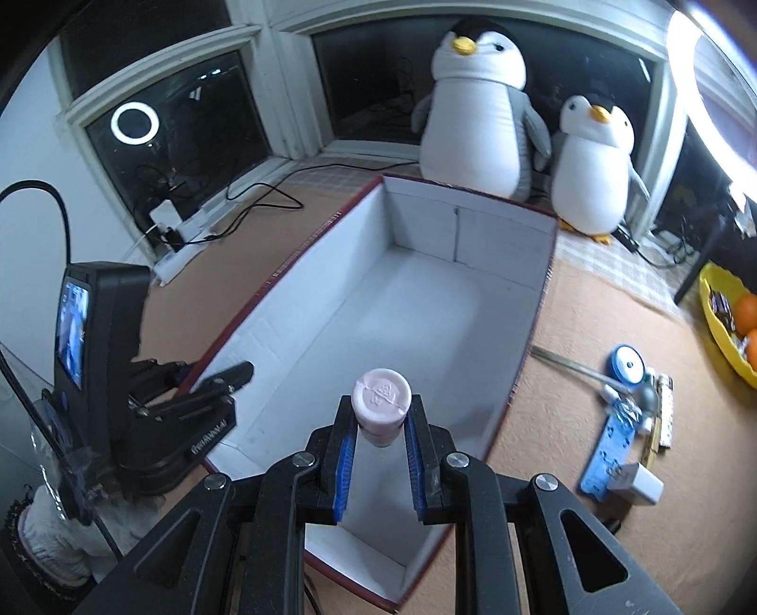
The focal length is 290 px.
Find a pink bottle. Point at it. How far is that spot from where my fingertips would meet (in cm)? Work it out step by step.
Where the fingertips would meet: pixel (382, 409), depth ~ 12.9 cm
Pink bottle: pixel (381, 402), depth ~ 10.5 cm
Ahead = object depth - fingertip depth = 10.5 - 12.9 = -2.4 cm
Right of the fingertips ~ -0.1 cm
Down from the fingertips ~ -0.9 cm
Straight-line distance = sqrt(ahead**2 + right**2 + down**2) = sqrt((-2.4)**2 + (-0.1)**2 + (-0.9)**2) = 2.6 cm
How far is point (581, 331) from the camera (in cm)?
25.9
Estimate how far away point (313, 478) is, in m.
0.073
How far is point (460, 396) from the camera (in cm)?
24.3
